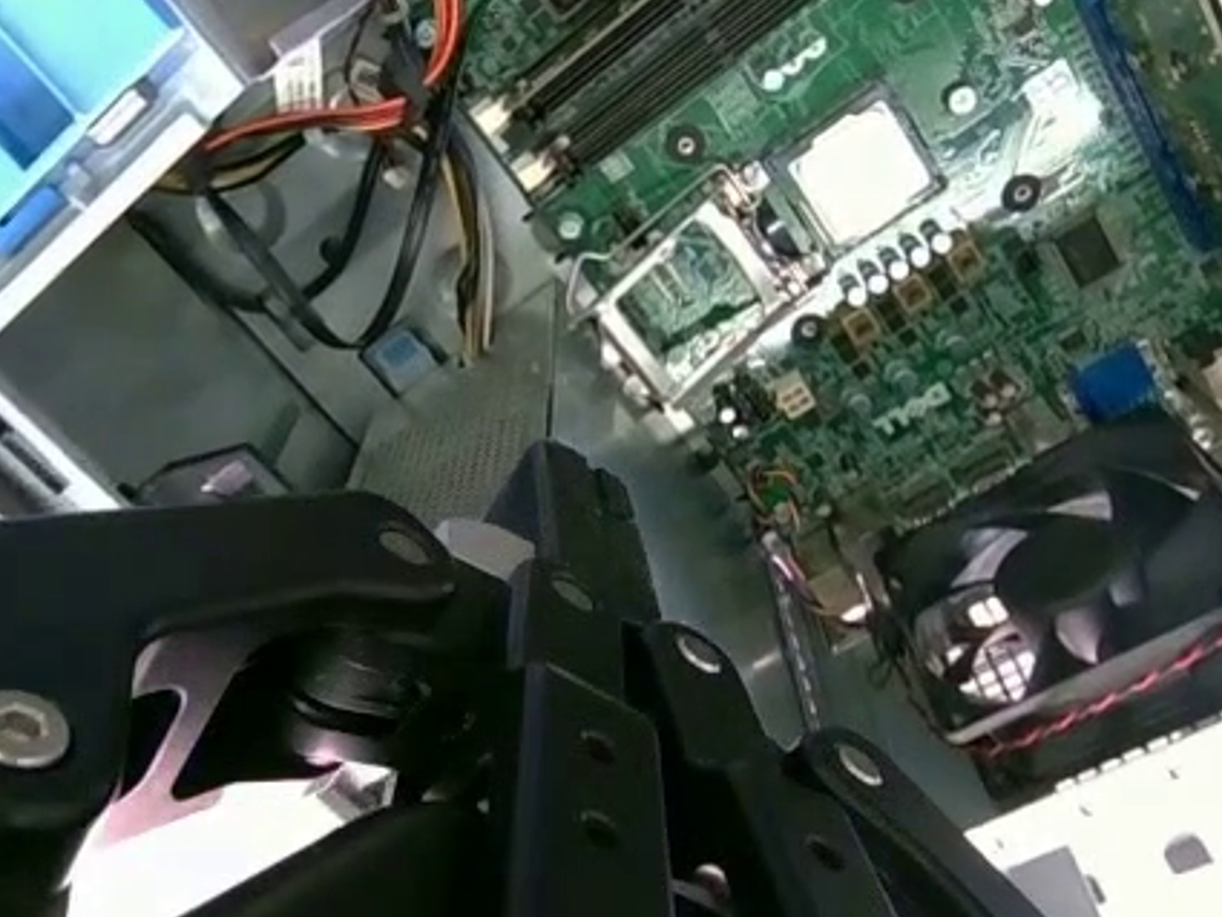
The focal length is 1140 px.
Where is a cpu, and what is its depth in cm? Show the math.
Position in the image: (861, 171)
Edge pixels: (831, 127), (887, 220)
Apparent size = √((887 - 831)² + (220 - 127)²) = 109 px
Actual size ≈ 3.4 cm
Distance = focal length · actual size / apparent size = 1140 · 3.4 / 109 = 35.6 cm
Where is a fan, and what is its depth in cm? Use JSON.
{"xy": [1042, 584], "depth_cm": 31.3}
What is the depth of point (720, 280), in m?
0.378
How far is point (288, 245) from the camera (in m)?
0.393
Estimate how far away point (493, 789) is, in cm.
8.9
